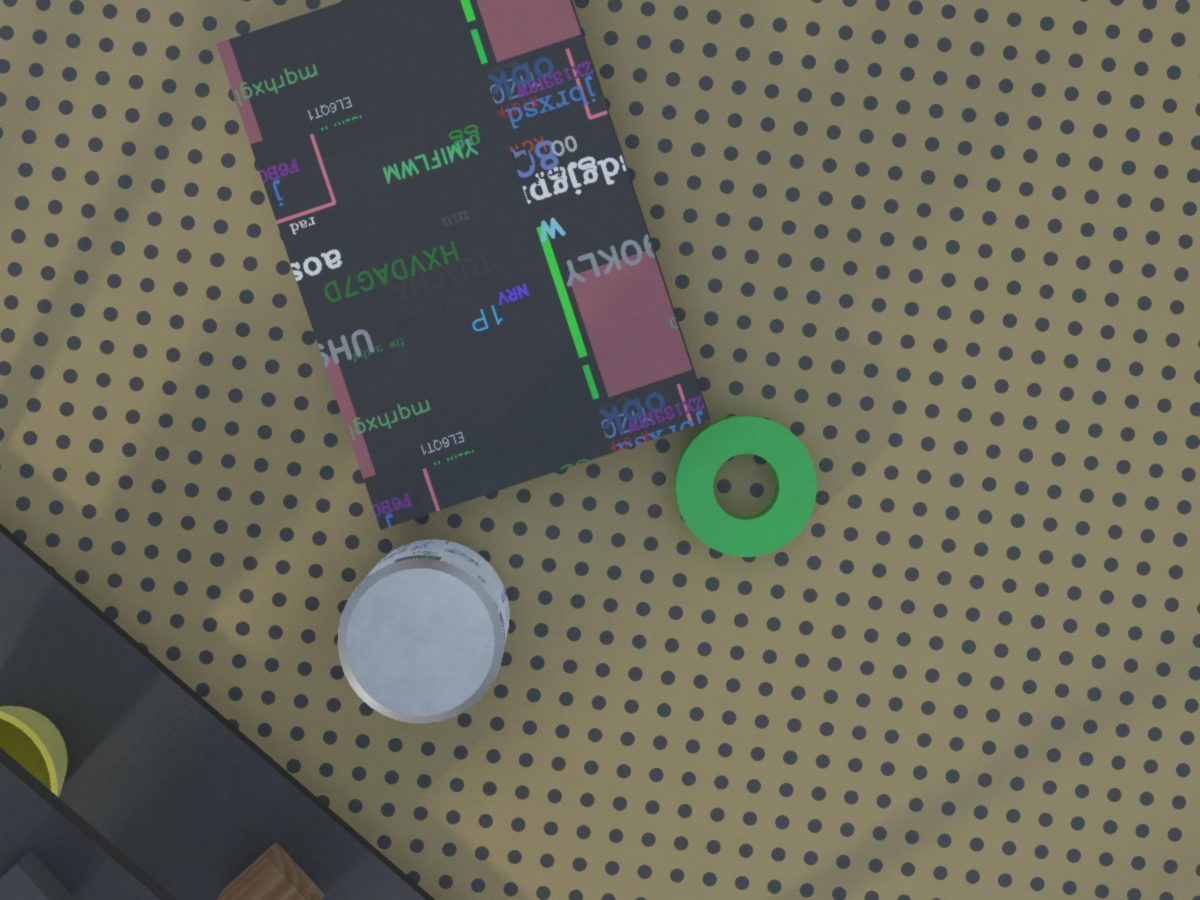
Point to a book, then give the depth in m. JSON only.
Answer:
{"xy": [463, 242], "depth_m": 1.122}

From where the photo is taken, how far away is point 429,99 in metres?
1.119

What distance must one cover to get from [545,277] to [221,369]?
16.7 cm

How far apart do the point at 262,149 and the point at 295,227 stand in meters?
0.040

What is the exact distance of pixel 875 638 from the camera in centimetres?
116.7

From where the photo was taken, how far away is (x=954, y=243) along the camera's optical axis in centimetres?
115.8

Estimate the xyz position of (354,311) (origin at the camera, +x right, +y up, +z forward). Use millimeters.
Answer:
(-116, 65, 1123)

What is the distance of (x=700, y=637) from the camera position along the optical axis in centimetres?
116.5

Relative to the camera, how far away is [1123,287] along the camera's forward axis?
3.808 ft

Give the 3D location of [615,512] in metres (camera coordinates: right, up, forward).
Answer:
(0.008, -0.031, 1.162)

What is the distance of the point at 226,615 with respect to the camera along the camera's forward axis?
1.162 m

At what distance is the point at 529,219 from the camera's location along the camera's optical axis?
1.122 meters

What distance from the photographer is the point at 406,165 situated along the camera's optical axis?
1120mm

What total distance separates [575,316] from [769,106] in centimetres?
14.3

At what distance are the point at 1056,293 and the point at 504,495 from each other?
0.287 m
